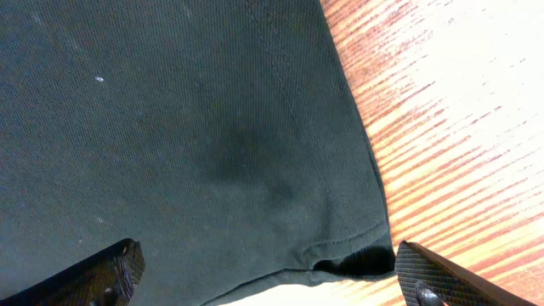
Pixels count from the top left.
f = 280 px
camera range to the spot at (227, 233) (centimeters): 13.8
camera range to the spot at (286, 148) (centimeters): 11.5
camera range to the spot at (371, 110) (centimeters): 10.8
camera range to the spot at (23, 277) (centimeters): 15.1
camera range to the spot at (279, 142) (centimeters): 11.3
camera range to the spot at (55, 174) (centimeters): 11.7
